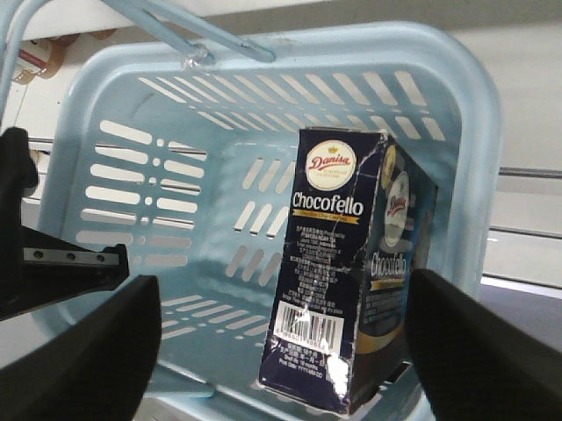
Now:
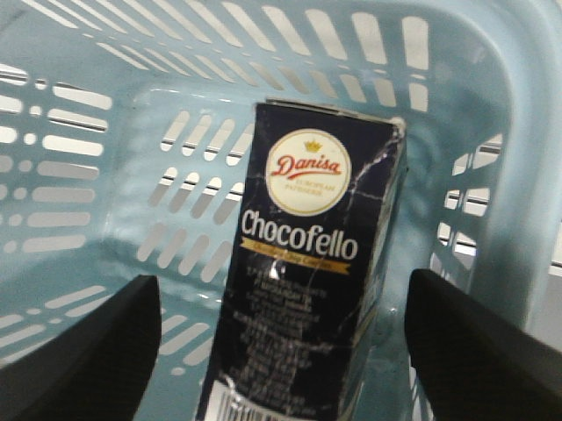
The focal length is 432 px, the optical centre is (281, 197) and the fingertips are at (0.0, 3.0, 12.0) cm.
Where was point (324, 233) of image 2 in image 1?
[341, 199]
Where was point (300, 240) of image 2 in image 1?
[327, 205]
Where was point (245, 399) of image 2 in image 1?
[298, 307]
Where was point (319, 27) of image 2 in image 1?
[345, 84]
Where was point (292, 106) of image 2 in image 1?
[321, 129]
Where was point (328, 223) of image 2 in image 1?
[343, 193]
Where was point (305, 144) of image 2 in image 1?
[328, 149]
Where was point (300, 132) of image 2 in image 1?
[325, 142]
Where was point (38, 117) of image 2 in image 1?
[158, 166]
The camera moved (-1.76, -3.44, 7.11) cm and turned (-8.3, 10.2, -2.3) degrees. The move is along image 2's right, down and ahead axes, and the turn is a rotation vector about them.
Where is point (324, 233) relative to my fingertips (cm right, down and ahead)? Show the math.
Same point in image 1: (341, 199)
Lens distortion: small
With the camera's turn undone = (341, 199) rotated by (8.3, -10.2, 2.3) degrees = (265, 137)
Parallax in y = 137 - 233 = -96 px
Pixels from centre = 137 - 197 = -60 px
Depth = (focal length * move down - pixels from centre * move ahead) / parallax = (432 * (-3.44) - (-60) * 7.11) / (-96) = (-1486.08 - (-426.6)) / (-96) = -1059.48 / (-96) = 11.0 cm
Right of the camera = (x - centre x) * depth / focal length = (324 - 281) * 11.0 / 432 = 1.1 cm
Down from the camera = (y - centre y) * depth / focal length = (233 - 197) * 11.0 / 432 = 0.9 cm
Offset = (right, down, depth) - fingertips = (1.1, 0.9, 11.0) - (0.0, 3.0, 12.0) = (1.1, -2.1, -1.0) cm
Would closing now pinch that exact spot? no
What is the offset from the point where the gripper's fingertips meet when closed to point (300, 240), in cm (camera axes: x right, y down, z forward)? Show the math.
Same point in image 1: (327, 205)
Lens distortion: small
With the camera's turn undone = (327, 205) rotated by (8.3, -10.2, 2.3) degrees = (251, 142)
Parallax in y = 142 - 240 = -98 px
Pixels from centre = 142 - 197 = -55 px
Depth = (focal length * move down - pixels from centre * move ahead) / parallax = (432 * (-3.44) - (-55) * 7.11) / (-98) = (-1486.08 - (-391.05)) / (-98) = -1095.03 / (-98) = 11.2 cm
Right of the camera = (x - centre x) * depth / focal length = (300 - 281) * 11.2 / 432 = 0.5 cm
Down from the camera = (y - centre y) * depth / focal length = (240 - 197) * 11.2 / 432 = 1.1 cm
Offset = (right, down, depth) - fingertips = (0.5, 1.1, 11.2) - (0.0, 3.0, 12.0) = (0.5, -1.9, -0.8) cm
Would closing now pinch that exact spot? no
